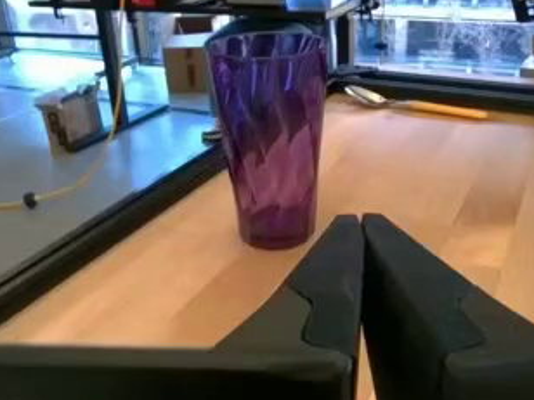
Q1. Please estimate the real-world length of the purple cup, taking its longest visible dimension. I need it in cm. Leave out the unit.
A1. 17.4

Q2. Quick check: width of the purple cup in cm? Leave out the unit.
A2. 7.4

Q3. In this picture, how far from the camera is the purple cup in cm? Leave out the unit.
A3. 38.4

